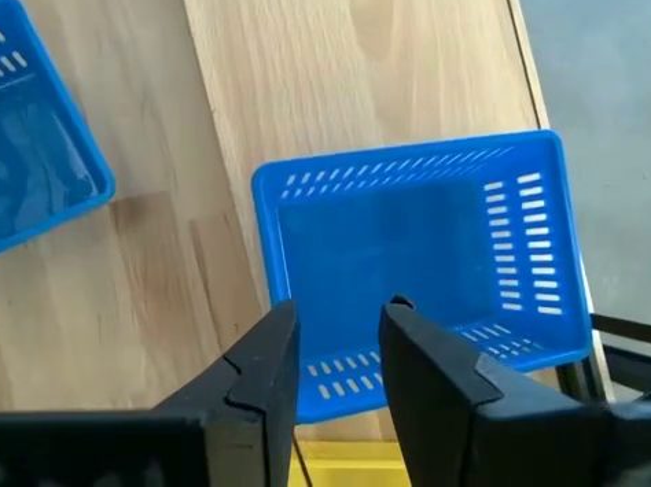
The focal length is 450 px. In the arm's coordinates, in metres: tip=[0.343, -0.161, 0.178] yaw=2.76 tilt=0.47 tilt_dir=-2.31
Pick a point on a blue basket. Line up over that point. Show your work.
Blue basket: pixel (415, 261)
Going straight down, the gripper lands at: (266, 292)
Offset right in the image ≈ 0.085 m
Offset up in the image ≈ 0.019 m
Image right, in the arm's axes = (cos(yaw), sin(yaw)) = (cos(2.76), sin(2.76)) = (-0.928, 0.372)
Image up, in the arm's axes = (-sin(yaw), cos(yaw)) = (-0.372, -0.928)
Move = offset right × image right + offset up × image up = 0.085 × (-0.928, 0.372) + 0.019 × (-0.372, -0.928) = (-0.086, 0.014) m
Target = tip + move = (0.343, -0.161) + (-0.086, 0.014) = (0.257, -0.147) m
Length of the move = √((-0.086)² + 0.014²) = 0.087 m
Lined up to begin with (within 0.02 m)? 0.087 ≥ 0.02, so no
